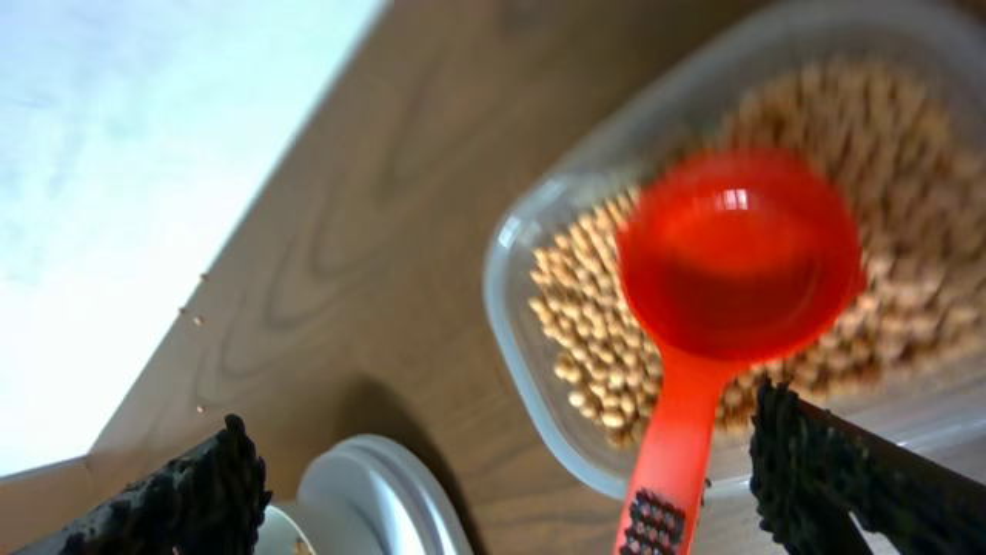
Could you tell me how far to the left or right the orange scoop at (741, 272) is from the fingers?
3.0 in right
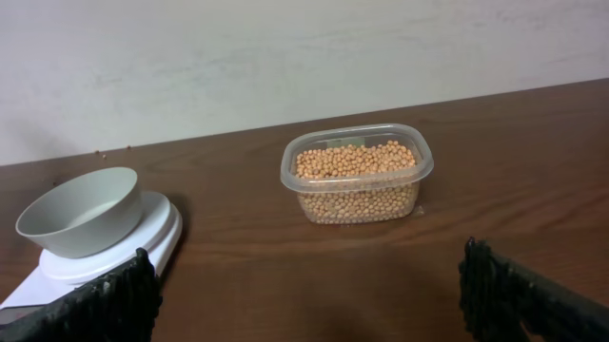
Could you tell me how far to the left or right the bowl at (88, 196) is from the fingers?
10.4 in left
